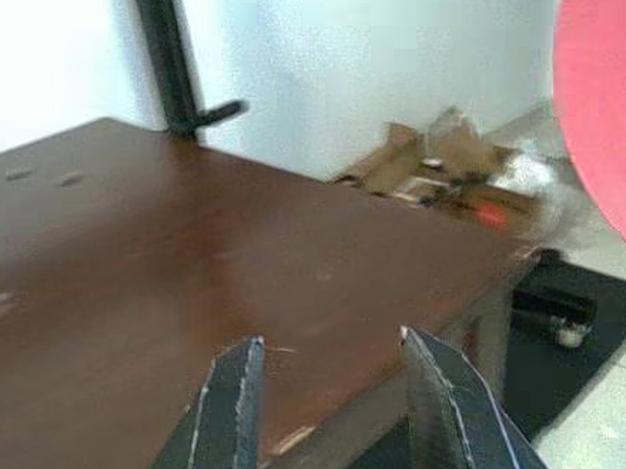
Q1. The point at (325, 311) is less than 20 cm from camera, true?
A1. No

Q2. The point at (227, 434) is less than 4 cm from camera, true?
A2. No

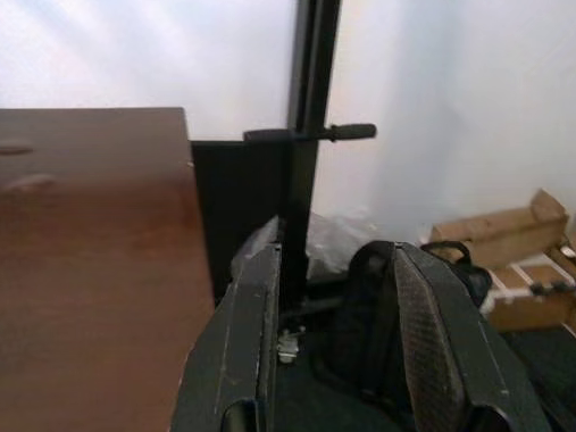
Q3. The point at (231, 366) is less than 10 cm from camera, true?
A3. Yes

Q4. The point at (377, 282) is less than 40 cm from camera, true?
A4. No

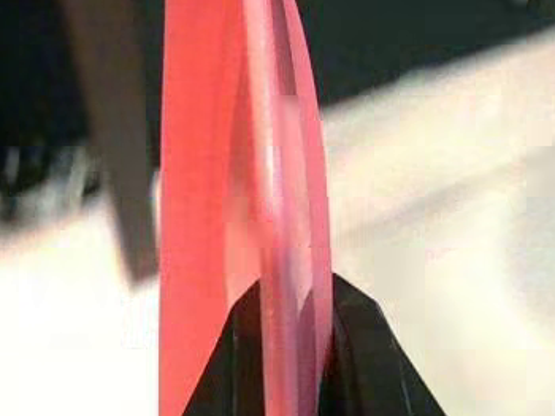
Q5. The point at (302, 291) is less than 3.1 cm from camera, true?
A5. No

Q6. The point at (413, 412) is less than 3.4 cm from camera, true?
A6. No

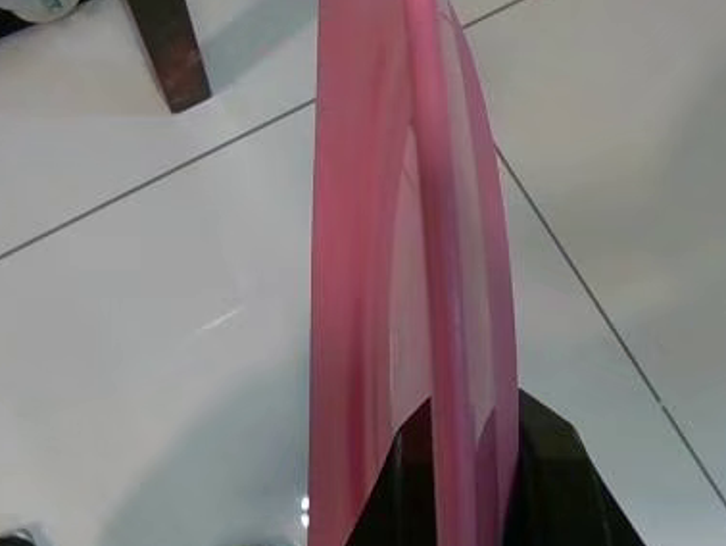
Q7. The point at (442, 372) is less than 10 cm from camera, true?
A7. Yes

Q8. The point at (469, 518) is less than 4 cm from camera, true?
A8. No

